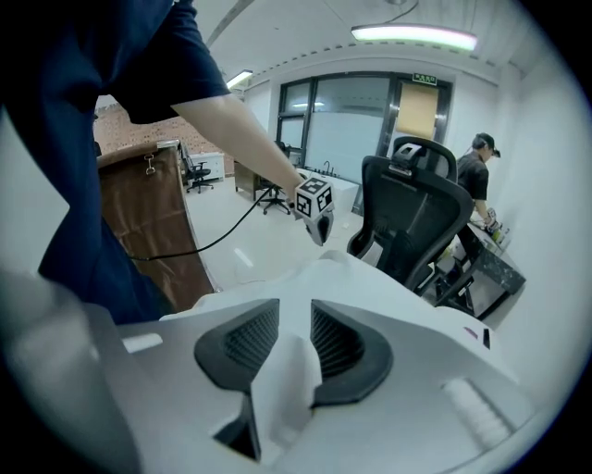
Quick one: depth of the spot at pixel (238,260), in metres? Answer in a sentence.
The spot at pixel (238,260) has a depth from the camera of 1.37 meters.
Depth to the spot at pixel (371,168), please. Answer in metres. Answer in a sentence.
From the look of it, the spot at pixel (371,168) is 0.57 meters from the camera.
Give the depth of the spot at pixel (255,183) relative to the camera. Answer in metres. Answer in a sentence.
The scene depth at the spot at pixel (255,183) is 2.44 meters.
